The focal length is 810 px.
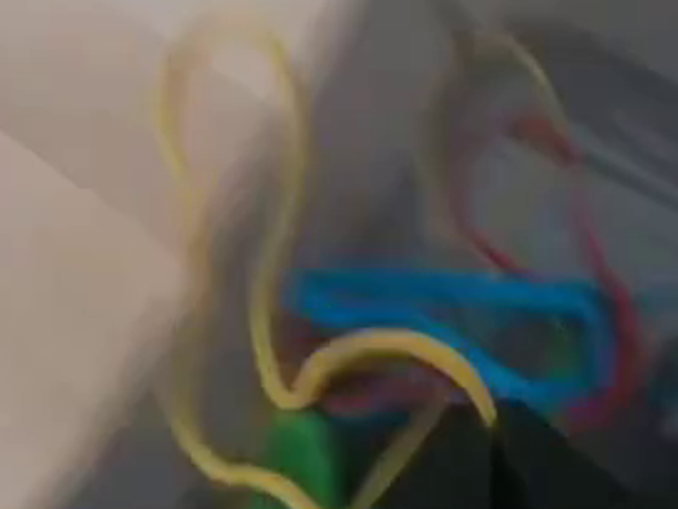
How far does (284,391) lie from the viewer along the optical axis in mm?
187

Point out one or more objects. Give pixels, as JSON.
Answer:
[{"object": "yellow band", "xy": [266, 343]}]

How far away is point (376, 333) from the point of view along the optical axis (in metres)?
0.18

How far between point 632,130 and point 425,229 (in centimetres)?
5.4

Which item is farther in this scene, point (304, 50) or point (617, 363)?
point (304, 50)

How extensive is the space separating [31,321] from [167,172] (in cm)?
5.7

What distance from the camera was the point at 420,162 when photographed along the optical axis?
0.20m

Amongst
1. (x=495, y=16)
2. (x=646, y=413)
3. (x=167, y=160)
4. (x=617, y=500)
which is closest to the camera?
(x=617, y=500)

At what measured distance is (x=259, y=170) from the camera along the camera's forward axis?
8.42 inches

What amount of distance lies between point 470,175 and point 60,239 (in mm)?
114

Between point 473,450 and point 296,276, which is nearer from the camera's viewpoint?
point 473,450

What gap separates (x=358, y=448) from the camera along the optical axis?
168mm

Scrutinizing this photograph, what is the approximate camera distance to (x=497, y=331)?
0.19 meters

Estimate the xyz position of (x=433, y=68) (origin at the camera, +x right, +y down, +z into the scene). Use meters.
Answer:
(0.024, -0.046, 0.203)

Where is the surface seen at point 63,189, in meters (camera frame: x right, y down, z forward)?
(-0.075, -0.017, 0.230)

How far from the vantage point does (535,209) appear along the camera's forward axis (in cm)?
19.2

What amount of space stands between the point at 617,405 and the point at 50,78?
0.575 feet

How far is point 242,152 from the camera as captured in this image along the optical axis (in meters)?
0.22
